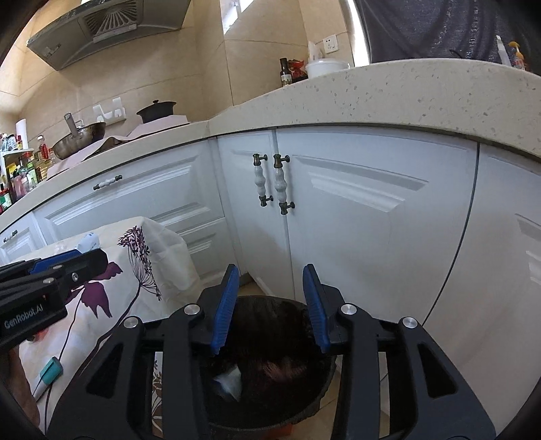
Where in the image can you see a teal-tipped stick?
(51, 371)

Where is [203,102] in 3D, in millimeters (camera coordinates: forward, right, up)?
(1076, -410, 704)

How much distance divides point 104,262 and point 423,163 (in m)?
0.411

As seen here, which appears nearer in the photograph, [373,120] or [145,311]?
[373,120]

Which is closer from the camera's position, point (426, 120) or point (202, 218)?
point (426, 120)

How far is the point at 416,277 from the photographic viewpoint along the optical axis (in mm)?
203

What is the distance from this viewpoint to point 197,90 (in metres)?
1.036

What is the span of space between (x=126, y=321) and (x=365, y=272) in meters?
0.304

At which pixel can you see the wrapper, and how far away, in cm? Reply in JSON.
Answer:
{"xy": [230, 379], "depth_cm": 31.7}

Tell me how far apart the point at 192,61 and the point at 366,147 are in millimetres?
1284

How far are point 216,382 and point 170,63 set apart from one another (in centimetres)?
146.6

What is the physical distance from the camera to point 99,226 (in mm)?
556

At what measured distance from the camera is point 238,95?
0.731 metres

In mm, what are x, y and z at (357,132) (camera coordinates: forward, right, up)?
(217, 101, 101)

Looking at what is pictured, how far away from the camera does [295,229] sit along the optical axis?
1.416ft

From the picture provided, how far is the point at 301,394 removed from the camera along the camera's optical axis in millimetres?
274

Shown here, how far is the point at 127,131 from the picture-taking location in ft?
2.983

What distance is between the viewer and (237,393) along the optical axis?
0.948 feet

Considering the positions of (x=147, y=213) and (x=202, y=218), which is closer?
(x=147, y=213)
